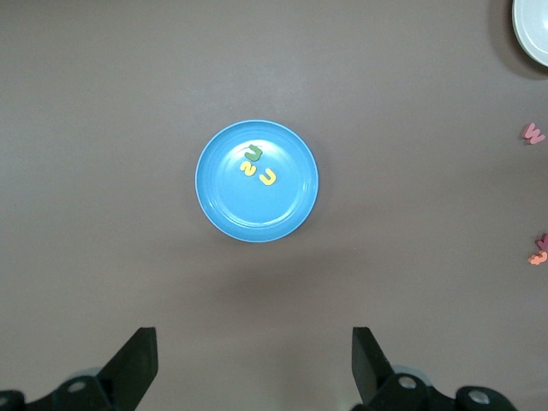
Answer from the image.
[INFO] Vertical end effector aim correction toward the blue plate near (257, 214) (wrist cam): up
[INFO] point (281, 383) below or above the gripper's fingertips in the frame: below
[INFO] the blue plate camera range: 56 cm
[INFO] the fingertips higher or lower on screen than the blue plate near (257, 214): lower
